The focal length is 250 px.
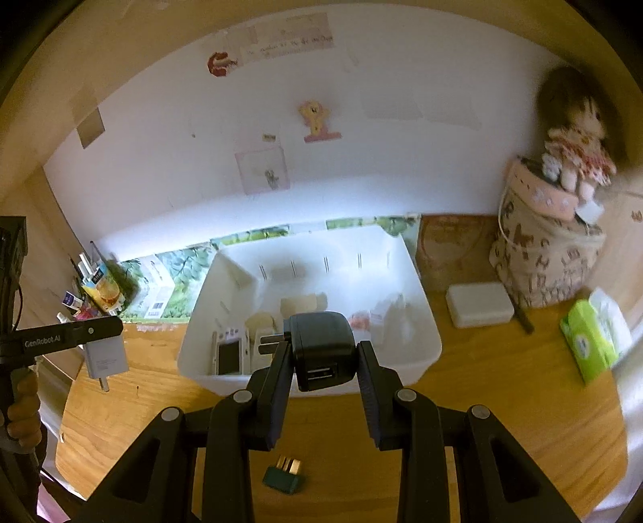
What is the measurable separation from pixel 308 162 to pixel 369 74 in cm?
15.5

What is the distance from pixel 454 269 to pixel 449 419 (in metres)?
0.410

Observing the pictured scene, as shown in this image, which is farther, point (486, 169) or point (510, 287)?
point (510, 287)

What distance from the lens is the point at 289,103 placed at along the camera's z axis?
0.260 m

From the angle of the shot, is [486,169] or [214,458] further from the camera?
[486,169]

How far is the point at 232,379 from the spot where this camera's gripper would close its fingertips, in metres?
0.168

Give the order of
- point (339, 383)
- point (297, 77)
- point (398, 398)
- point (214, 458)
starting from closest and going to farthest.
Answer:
point (214, 458), point (398, 398), point (339, 383), point (297, 77)

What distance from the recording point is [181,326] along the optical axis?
1.360 ft

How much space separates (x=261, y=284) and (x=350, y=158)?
272mm

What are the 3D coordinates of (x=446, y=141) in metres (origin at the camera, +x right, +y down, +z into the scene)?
(0.175, -0.206, 0.284)

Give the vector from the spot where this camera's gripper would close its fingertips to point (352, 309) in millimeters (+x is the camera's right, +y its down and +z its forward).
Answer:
(41, 4, 260)

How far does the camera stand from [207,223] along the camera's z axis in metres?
0.393

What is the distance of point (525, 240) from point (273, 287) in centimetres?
43.6

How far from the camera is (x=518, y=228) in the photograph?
0.293 metres

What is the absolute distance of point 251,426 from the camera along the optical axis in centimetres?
6.6

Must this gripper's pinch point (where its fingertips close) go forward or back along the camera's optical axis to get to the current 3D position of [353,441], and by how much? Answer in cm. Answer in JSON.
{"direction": "forward", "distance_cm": 12.5}

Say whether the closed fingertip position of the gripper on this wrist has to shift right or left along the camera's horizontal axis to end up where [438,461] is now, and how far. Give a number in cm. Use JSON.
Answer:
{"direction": "right", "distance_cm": 2.7}

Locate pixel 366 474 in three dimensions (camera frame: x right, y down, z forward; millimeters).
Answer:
(47, 219, 222)

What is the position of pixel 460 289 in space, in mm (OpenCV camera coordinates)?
(212, 9, 351)

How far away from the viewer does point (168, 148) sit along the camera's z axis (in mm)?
288

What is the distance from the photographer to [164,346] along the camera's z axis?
0.386 m

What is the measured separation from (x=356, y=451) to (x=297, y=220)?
0.346 meters

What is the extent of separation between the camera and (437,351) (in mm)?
233

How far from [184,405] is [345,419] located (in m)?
0.244

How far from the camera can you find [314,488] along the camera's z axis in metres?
0.216

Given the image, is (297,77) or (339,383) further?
(297,77)

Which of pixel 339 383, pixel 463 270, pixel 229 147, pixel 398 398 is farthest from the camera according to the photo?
pixel 463 270
